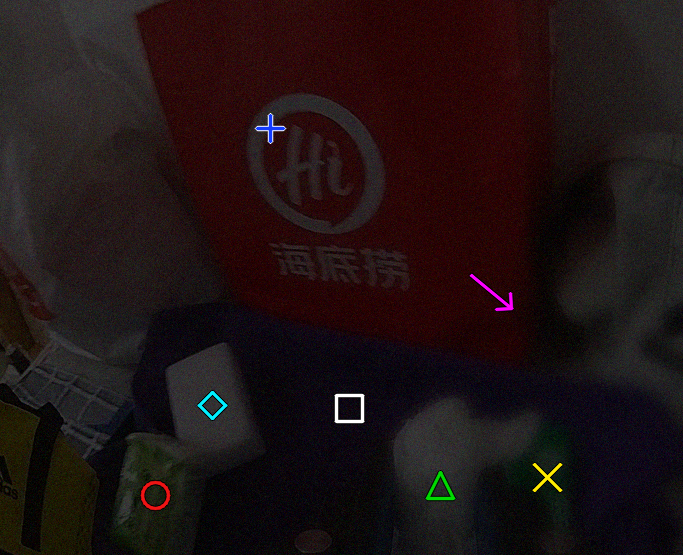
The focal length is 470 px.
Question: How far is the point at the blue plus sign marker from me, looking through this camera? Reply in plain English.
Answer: Depth: 251 millimeters.

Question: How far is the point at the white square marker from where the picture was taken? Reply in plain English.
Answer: Approximately 299 millimeters.

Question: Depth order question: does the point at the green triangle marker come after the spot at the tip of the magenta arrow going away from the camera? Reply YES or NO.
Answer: NO.

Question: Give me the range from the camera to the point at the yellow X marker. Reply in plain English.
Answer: The point at the yellow X marker sits about 223 millimeters away.

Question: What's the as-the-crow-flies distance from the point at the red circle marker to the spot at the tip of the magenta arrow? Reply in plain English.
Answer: 233 millimeters

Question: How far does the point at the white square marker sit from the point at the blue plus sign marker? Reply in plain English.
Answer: Straight line: 181 millimeters.

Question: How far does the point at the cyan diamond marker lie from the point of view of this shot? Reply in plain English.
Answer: Somewhere near 287 millimeters.

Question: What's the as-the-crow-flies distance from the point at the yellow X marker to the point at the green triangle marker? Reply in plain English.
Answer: Straight line: 166 millimeters.

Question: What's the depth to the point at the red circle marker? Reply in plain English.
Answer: Estimated at 234 millimeters.

